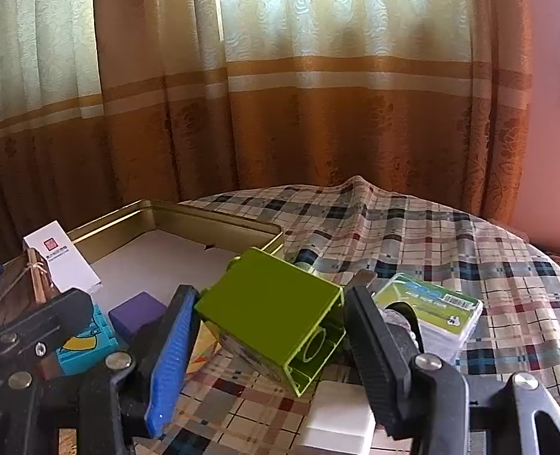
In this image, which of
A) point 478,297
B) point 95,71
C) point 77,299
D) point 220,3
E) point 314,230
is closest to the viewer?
point 77,299

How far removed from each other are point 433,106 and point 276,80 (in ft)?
1.080

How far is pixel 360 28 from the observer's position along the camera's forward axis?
0.588 metres

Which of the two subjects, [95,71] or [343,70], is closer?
[343,70]

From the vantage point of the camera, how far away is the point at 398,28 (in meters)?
0.568

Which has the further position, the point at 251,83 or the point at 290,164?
the point at 290,164

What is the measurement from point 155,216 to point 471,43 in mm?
593

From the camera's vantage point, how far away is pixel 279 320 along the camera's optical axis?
10.1 centimetres

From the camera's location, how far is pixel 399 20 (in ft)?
1.855

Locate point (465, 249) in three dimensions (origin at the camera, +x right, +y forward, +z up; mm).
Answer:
(185, 312, -24)

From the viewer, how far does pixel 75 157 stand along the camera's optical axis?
0.936 meters

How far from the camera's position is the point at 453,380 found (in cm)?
6.8

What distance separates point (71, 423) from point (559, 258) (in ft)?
3.053

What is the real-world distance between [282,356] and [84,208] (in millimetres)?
1125

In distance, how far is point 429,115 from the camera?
61.7 cm

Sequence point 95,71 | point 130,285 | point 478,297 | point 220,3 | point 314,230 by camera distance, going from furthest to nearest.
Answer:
point 95,71
point 220,3
point 314,230
point 130,285
point 478,297

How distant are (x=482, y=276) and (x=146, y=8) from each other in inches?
32.34

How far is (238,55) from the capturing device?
65.8 cm

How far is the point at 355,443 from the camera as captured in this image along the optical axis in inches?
5.76

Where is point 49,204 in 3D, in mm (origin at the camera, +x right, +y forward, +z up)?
(-837, 1066, 69)

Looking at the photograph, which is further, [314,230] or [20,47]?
[20,47]

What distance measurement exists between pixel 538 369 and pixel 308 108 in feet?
1.981

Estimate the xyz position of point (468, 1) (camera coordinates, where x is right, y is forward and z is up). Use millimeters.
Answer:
(343, 457, 396)
